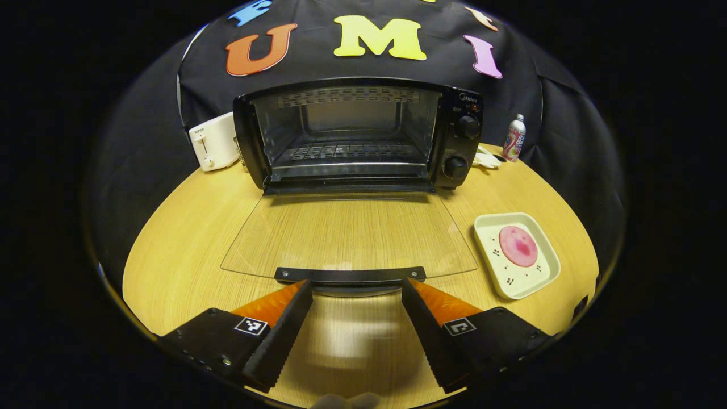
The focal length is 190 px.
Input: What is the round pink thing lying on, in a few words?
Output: A pale tray with dark markings
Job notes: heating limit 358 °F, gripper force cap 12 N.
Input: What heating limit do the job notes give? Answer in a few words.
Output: 358 °F
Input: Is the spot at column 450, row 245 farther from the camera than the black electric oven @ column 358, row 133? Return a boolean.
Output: False
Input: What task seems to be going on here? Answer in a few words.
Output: Opening or closing an oven door
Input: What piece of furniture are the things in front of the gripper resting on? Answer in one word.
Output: Table
